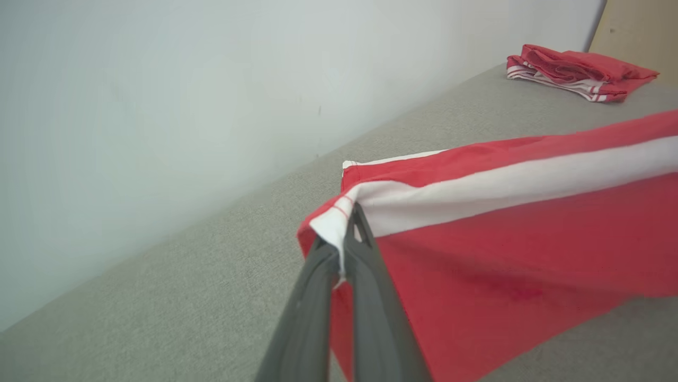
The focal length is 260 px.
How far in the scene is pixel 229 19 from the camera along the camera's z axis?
1.198 ft

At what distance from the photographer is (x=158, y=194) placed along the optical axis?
0.424 metres

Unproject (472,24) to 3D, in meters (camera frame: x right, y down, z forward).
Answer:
(0.331, -0.443, 0.627)

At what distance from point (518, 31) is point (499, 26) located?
11.1 centimetres

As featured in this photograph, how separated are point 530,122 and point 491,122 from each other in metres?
0.054

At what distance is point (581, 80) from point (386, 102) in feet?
1.139

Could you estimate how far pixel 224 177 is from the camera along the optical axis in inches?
18.58

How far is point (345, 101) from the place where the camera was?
53.7 centimetres

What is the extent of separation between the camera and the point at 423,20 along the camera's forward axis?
1.786 ft

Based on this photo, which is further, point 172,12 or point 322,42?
point 322,42

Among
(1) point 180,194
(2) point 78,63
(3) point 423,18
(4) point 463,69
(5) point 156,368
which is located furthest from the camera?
(4) point 463,69

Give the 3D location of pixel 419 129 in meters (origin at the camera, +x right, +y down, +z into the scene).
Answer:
(0.130, -0.119, 0.421)

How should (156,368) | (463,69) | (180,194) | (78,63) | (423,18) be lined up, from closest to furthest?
1. (156,368)
2. (78,63)
3. (180,194)
4. (423,18)
5. (463,69)

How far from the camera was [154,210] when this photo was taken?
433 mm

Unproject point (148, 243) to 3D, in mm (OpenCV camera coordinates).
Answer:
(-340, 74, 449)

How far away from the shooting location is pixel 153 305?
9.54 inches

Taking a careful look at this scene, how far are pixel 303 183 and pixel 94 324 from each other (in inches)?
10.43

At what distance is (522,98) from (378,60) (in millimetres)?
280

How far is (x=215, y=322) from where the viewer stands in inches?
8.55

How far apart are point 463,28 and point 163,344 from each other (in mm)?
815

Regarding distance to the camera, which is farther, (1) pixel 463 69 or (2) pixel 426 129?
(1) pixel 463 69

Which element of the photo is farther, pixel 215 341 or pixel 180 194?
pixel 180 194

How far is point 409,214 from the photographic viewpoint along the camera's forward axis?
0.137m
